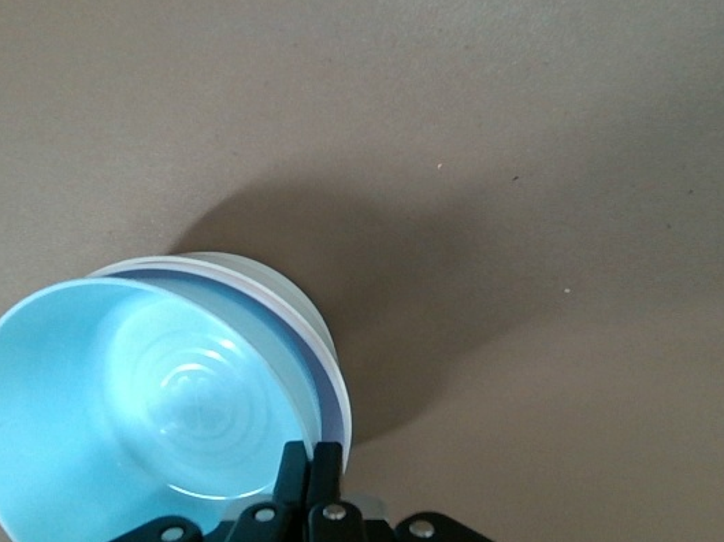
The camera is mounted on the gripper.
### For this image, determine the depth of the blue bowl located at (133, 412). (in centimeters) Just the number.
20

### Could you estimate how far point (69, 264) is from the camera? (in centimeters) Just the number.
22

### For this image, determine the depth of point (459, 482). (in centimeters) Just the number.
23

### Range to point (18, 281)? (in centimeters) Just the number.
22

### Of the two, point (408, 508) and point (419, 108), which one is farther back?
point (408, 508)

